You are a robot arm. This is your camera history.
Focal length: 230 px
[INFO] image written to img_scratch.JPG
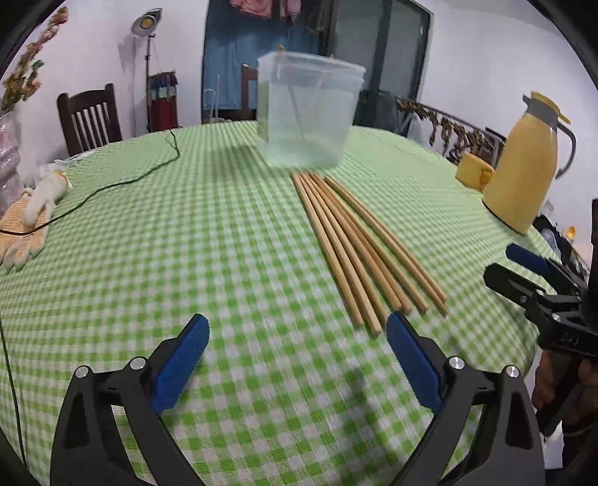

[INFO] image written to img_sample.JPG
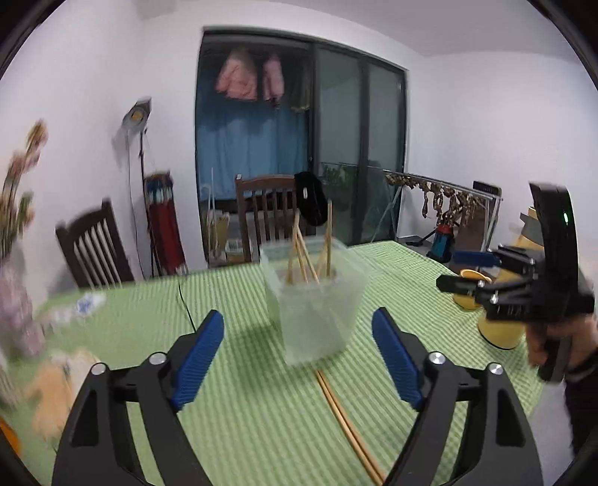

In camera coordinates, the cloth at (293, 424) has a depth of 26.8 cm.
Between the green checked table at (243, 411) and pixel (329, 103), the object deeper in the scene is pixel (329, 103).
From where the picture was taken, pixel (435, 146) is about 221.6 cm away.
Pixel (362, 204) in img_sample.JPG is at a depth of 256.0 cm.
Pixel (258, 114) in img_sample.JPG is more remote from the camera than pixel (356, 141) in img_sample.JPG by 48.5 cm.
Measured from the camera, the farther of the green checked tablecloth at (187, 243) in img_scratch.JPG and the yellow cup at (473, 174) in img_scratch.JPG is the yellow cup.
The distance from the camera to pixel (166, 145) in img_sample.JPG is 141.7 cm.
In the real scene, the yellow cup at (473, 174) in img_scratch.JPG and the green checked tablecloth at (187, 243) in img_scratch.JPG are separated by 61.5 cm, point to point.
